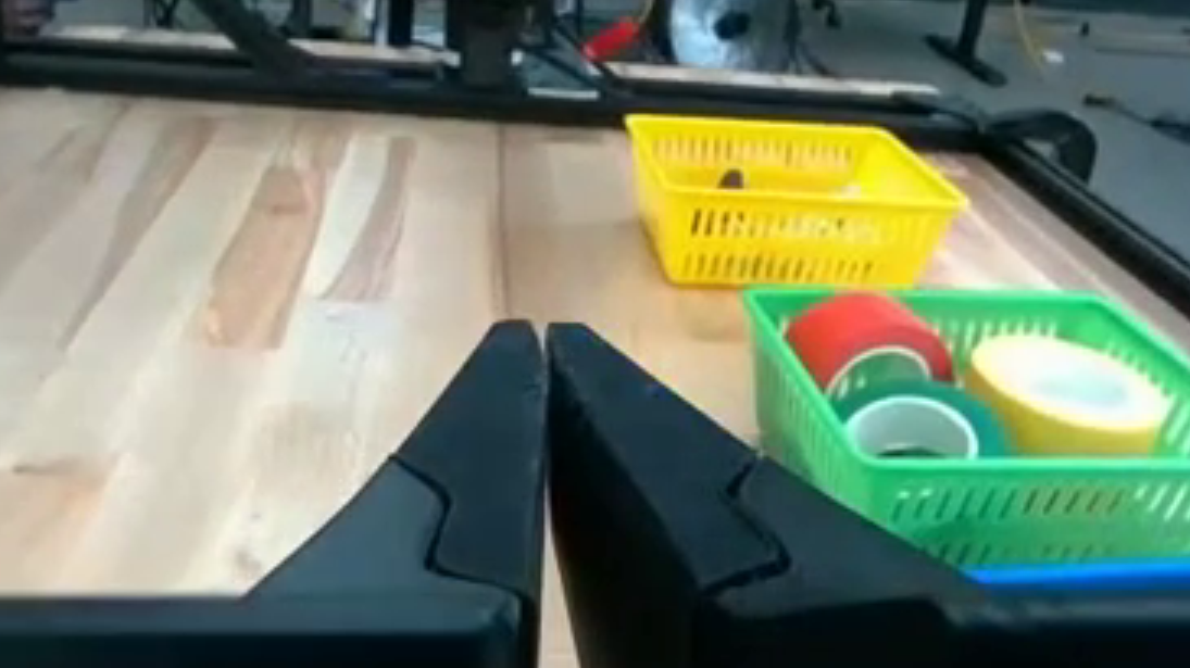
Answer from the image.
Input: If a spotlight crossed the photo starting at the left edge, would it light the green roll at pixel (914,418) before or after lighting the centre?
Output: After.
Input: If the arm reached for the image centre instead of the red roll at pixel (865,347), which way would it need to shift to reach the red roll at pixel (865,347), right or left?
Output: Right.
